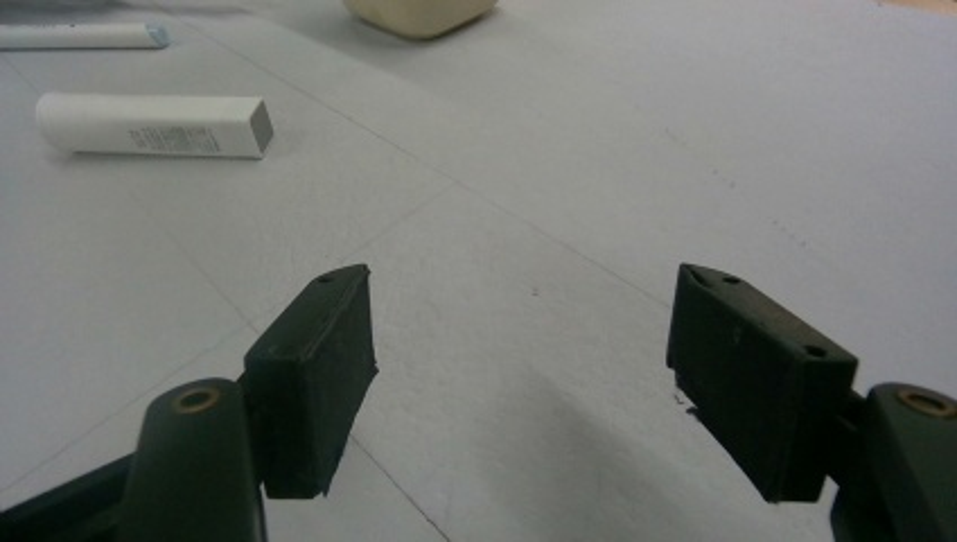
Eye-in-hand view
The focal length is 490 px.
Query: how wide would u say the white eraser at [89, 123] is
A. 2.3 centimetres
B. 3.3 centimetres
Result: A.
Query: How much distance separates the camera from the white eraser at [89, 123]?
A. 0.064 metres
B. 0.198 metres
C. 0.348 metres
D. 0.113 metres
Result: B.
